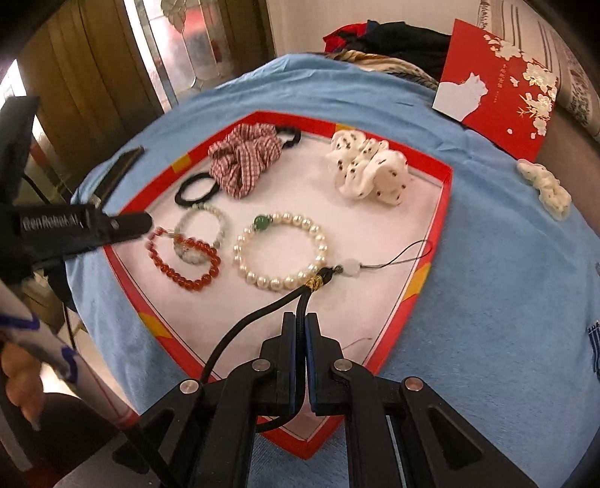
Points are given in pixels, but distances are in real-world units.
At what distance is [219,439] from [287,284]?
0.115 meters

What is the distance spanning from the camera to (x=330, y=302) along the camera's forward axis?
0.149m

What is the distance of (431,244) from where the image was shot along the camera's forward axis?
0.143m

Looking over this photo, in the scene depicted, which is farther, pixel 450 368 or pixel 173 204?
pixel 173 204

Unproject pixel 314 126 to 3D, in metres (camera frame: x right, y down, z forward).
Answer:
(0.022, -0.159, 0.244)

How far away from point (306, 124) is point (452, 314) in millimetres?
255

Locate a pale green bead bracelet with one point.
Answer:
(201, 233)

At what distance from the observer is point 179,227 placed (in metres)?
0.194

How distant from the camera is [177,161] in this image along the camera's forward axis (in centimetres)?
21.9

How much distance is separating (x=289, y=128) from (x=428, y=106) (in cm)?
30.7

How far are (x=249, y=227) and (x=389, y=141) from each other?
0.166m

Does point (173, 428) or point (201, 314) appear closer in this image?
point (173, 428)

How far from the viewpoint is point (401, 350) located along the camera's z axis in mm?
132

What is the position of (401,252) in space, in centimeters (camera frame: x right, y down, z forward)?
(8.0, -0.5, 16.3)

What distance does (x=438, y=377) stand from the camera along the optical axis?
0.386ft

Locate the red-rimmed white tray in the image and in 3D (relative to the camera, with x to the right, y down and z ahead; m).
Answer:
(431, 210), at (0.125, -0.044, 0.182)

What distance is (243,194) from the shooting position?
20.0cm

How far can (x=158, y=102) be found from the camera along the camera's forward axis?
581mm

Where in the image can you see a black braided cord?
[305, 300]

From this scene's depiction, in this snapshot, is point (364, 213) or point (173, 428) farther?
point (364, 213)
